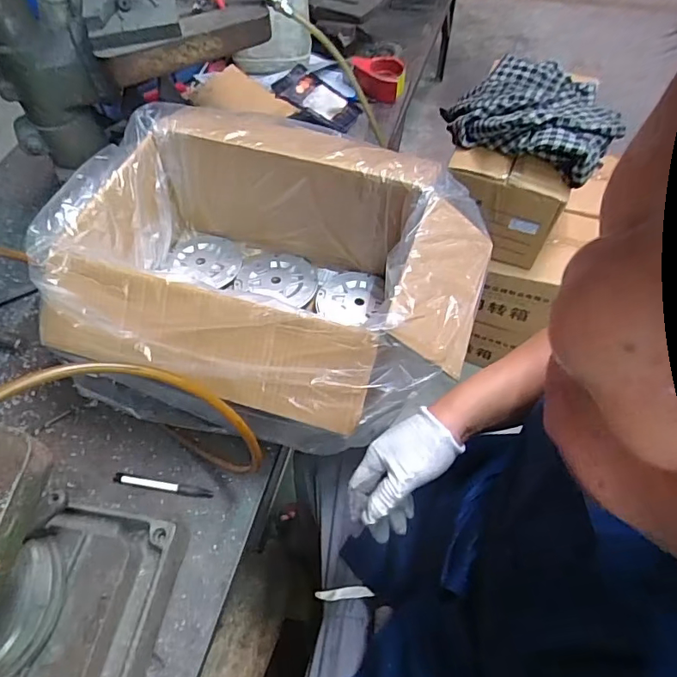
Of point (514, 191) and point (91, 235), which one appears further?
point (514, 191)

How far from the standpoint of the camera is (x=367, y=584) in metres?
0.59

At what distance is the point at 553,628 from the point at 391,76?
1107 millimetres

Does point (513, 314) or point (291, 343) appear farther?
point (513, 314)

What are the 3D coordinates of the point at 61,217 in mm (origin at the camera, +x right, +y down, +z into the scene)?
(-357, -156, 650)

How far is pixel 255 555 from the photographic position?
1.11m

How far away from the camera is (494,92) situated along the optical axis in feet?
3.46

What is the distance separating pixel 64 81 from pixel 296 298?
1.603 ft

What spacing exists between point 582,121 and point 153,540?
3.352ft

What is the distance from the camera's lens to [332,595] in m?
0.62

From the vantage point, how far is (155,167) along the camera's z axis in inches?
30.56

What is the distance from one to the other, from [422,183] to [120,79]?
47.3cm

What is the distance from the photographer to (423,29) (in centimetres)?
160.5

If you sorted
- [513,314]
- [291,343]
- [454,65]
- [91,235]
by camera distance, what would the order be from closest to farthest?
[291,343] → [91,235] → [513,314] → [454,65]

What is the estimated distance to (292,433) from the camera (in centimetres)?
61.0

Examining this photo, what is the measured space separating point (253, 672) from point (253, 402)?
591 millimetres

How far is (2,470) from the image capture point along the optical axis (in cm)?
38.5

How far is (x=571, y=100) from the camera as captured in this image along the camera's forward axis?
102.7 centimetres

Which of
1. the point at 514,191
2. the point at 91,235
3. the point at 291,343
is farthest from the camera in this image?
the point at 514,191

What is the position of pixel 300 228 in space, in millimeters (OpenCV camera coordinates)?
(-63, -181, 831)

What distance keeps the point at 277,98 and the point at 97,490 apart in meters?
0.79

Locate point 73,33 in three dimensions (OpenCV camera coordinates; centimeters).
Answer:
(-39.1, -45.1, 74.4)

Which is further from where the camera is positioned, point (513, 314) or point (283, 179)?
point (513, 314)
